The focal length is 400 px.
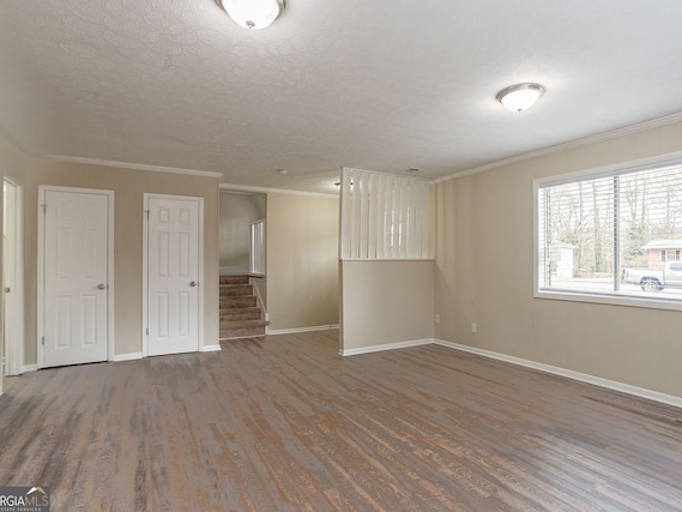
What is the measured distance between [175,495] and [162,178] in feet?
14.4

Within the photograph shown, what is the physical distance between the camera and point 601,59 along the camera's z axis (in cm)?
250

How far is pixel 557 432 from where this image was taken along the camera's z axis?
2.92 metres

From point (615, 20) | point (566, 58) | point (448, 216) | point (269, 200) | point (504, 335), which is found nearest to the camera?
point (615, 20)

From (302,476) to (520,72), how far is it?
2961 millimetres

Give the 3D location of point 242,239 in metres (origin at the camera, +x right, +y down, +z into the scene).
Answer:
(-2.44, -0.42, 10.13)

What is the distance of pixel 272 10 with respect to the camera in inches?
78.4

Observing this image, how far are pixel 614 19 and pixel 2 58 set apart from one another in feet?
11.7

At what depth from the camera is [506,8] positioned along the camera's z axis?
6.60ft

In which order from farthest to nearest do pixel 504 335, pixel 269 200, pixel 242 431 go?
pixel 269 200 → pixel 504 335 → pixel 242 431

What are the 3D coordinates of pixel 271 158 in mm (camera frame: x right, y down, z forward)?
(-863, -1211, 5060)

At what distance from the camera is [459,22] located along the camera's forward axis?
2140mm

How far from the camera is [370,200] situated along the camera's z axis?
19.2 feet

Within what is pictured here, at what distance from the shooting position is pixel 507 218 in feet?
16.6

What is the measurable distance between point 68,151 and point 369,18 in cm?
421

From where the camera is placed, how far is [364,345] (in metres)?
5.63

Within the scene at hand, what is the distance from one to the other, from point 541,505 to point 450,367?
2.75 meters

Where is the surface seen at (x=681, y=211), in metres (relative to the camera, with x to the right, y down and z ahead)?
(3.02, -0.39, 3.44)

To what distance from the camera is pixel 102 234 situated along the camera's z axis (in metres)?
5.23

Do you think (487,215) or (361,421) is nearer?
(361,421)

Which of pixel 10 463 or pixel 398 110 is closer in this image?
pixel 10 463

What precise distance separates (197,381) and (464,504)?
3117 millimetres

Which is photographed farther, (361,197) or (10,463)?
(361,197)
